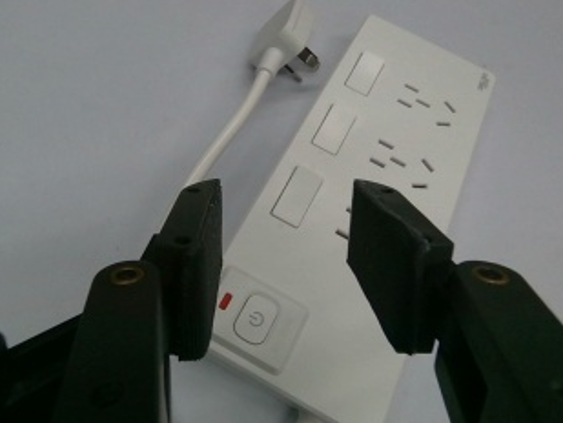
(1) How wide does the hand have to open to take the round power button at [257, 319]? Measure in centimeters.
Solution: 1.3
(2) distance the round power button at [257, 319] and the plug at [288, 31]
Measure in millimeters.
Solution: 146
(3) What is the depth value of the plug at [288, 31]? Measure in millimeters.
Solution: 206
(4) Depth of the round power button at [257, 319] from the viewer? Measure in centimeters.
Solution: 15.3
